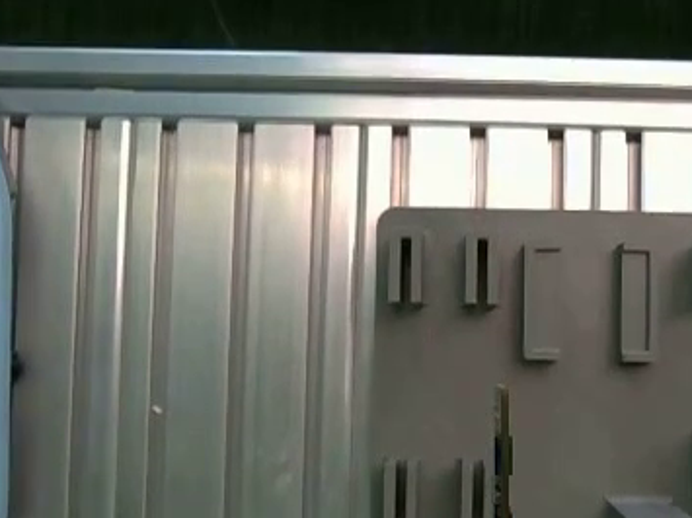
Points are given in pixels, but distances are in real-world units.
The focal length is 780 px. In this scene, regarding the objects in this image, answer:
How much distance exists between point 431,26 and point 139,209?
902mm

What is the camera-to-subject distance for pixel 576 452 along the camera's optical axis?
14.14 inches

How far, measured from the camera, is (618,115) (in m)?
0.384

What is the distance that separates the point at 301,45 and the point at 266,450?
949mm

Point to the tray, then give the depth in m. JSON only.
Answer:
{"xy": [591, 417], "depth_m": 0.360}

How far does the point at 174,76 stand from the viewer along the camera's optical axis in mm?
417

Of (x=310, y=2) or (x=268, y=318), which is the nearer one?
(x=268, y=318)

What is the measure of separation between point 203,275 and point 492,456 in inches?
6.70

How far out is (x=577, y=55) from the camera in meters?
1.182

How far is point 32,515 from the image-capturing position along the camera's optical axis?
1.315ft

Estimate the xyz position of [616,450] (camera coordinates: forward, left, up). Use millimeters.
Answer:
(356, -131, -93)

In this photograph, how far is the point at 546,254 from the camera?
365mm

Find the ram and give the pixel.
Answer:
(503,476)

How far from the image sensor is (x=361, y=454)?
0.381 metres

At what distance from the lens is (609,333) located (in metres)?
0.363

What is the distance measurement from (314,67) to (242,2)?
0.911 metres

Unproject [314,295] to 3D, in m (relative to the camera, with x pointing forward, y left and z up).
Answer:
(0.394, 0.015, -0.019)

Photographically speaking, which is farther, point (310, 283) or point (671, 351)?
point (310, 283)

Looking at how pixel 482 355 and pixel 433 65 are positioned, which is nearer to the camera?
pixel 482 355
